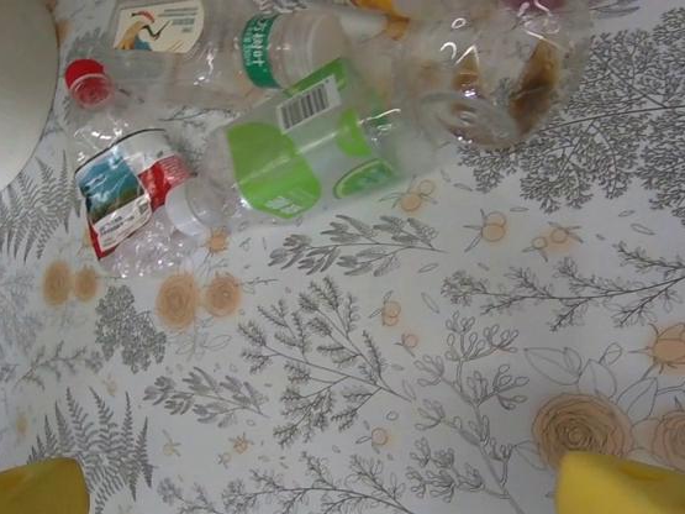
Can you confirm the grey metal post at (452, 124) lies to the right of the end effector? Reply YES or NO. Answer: There isn't a grey metal post in this view.
Point to a green-labelled bottle, then give the depth in cm. Answer: (300, 148), 23.5 centimeters
if the hand moves 50 centimeters straight ahead, does it still fall short of the crushed red-labelled bottle at (121, 198)
Reply YES or NO. Answer: NO
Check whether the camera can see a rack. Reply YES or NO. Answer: NO
